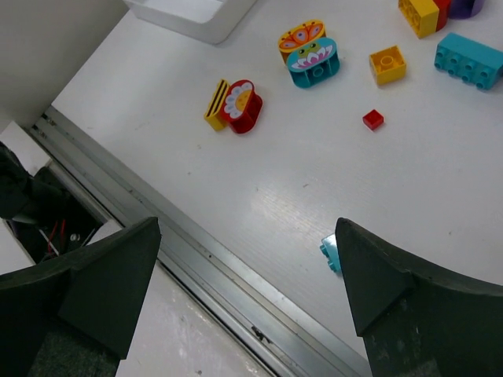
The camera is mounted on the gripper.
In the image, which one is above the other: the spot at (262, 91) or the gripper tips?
the spot at (262, 91)
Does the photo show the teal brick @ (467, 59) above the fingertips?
yes
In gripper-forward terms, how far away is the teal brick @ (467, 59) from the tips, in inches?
8.3 in
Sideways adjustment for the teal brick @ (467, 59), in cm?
21.2 cm right
